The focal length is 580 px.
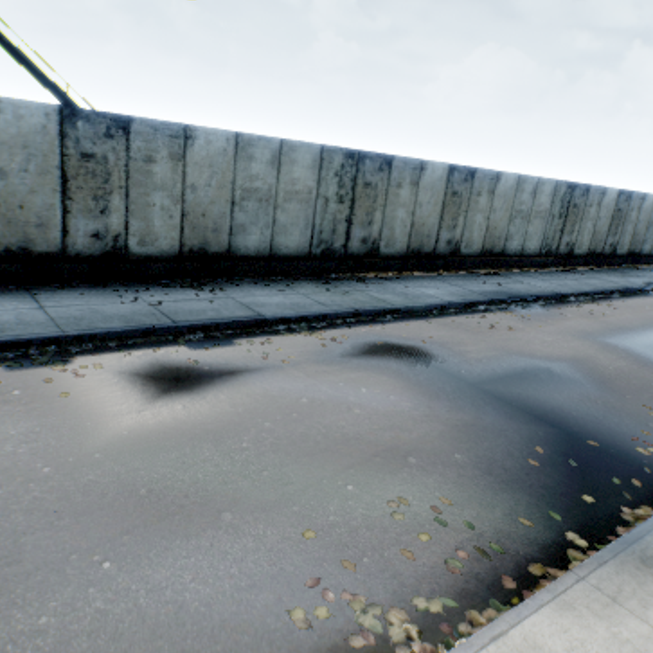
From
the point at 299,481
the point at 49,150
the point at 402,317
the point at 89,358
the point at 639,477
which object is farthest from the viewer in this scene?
the point at 402,317

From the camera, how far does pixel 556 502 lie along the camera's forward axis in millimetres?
6726

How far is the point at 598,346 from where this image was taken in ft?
44.5

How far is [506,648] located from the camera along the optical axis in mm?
4304

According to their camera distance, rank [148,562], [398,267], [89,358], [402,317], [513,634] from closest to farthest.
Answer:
[513,634] → [148,562] → [89,358] → [402,317] → [398,267]

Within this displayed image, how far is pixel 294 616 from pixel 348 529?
50.2 inches

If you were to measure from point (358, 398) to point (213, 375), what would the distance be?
2.31 m

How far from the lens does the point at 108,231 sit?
1226 centimetres

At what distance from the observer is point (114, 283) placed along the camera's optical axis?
40.9 feet

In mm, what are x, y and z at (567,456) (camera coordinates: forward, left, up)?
(7916, -3401, -1820)

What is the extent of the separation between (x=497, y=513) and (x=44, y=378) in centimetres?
632

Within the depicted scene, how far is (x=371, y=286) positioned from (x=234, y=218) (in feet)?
13.3

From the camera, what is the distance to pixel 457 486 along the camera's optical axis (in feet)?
22.3

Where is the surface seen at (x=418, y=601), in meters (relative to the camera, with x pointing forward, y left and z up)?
(4.94, -0.81, -2.40)

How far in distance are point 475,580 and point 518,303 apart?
1272 centimetres

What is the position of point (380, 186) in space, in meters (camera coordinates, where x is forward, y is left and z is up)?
(16.27, -1.55, 3.95)

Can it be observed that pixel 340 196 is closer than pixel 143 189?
No

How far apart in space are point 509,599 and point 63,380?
644 cm

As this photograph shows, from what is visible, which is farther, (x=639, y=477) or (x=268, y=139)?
(x=268, y=139)

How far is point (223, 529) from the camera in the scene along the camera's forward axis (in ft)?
18.3

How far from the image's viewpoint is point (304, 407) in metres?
8.37

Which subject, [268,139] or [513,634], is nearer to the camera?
[513,634]

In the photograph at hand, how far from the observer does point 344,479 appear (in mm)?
6669
